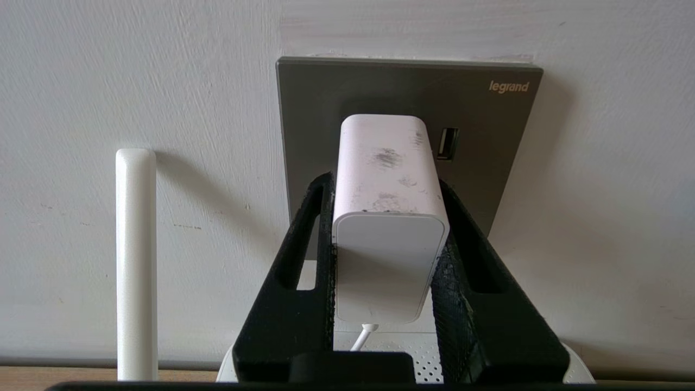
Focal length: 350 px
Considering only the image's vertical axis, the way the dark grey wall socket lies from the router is up.
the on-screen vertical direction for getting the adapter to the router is down
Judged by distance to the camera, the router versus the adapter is farther.
